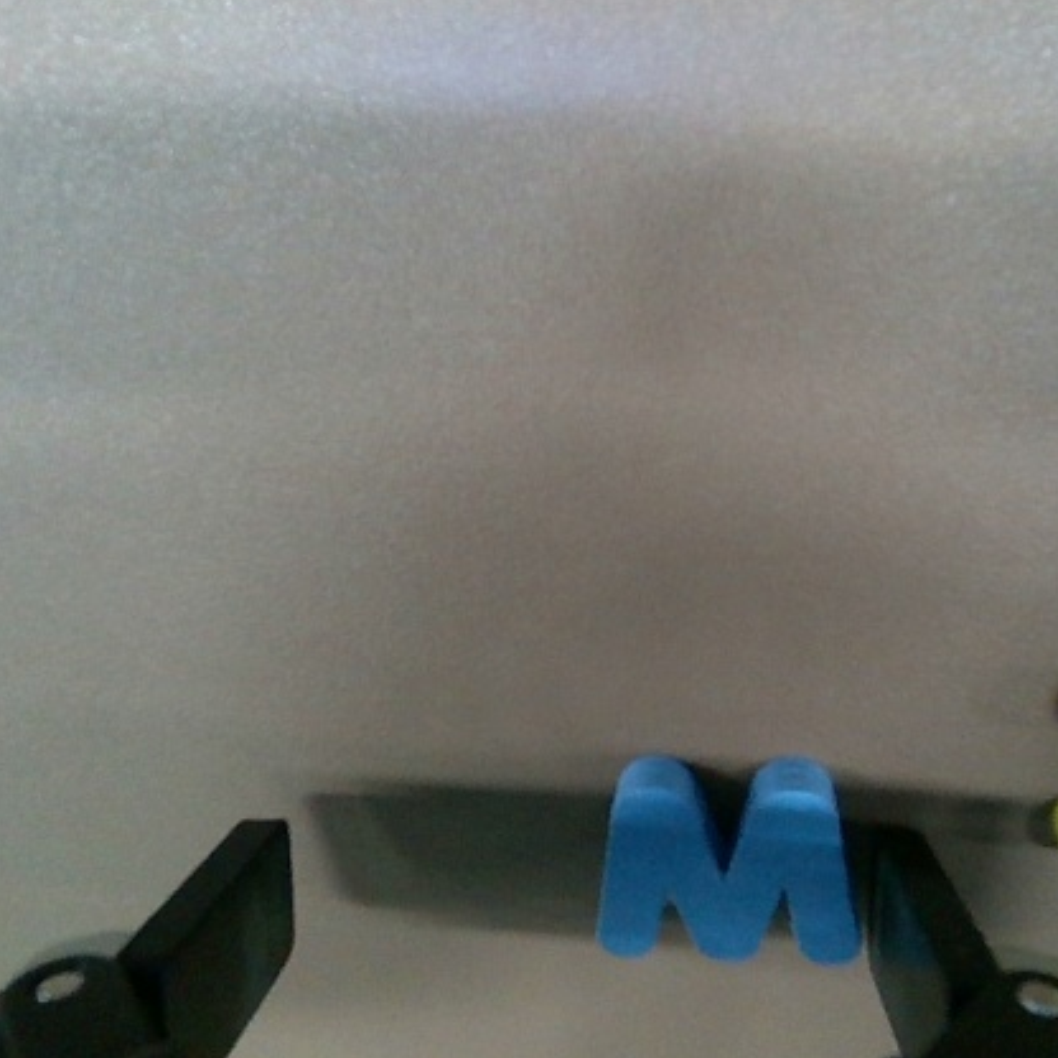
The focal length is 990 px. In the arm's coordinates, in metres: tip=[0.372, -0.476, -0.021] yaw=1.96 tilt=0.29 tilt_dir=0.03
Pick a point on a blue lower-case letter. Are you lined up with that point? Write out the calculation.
Blue lower-case letter: at (667, 855)
Where the gripper would land: (581, 876)
Error right in the picture ≈ 0.017 m
Error up in the picture ≈ 0.022 m
Picture right, in the arm's axes = (cos(yaw), sin(yaw)) = (cos(1.96), sin(1.96)) = (-0.379, 0.925)
Picture up, in the arm's axes = (-sin(yaw), cos(yaw)) = (-0.925, -0.379)
Move = error right × picture right + error up × picture up = 0.017 × (-0.379, 0.925) + 0.022 × (-0.925, -0.379) = (-0.027, 0.007) m
New position = tip + move = (0.372, -0.476) + (-0.027, 0.007) = (0.345, -0.469) m
Length of the move = √((-0.027)² + 0.007²) = 0.028 m
Lined up (within 0.02 m)? 0.028 ≥ 0.02, so no
